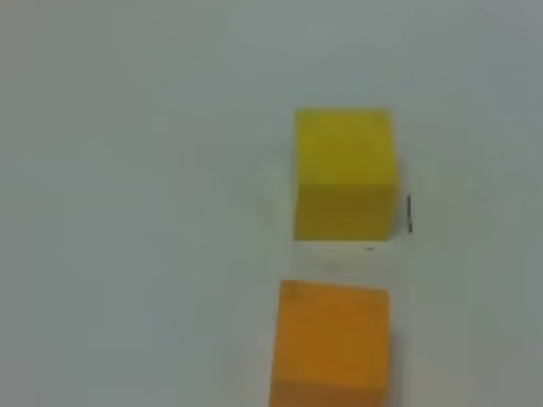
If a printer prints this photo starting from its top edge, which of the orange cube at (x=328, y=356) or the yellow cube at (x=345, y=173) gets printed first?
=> the yellow cube
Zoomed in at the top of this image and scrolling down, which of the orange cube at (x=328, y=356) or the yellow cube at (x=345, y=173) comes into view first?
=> the yellow cube
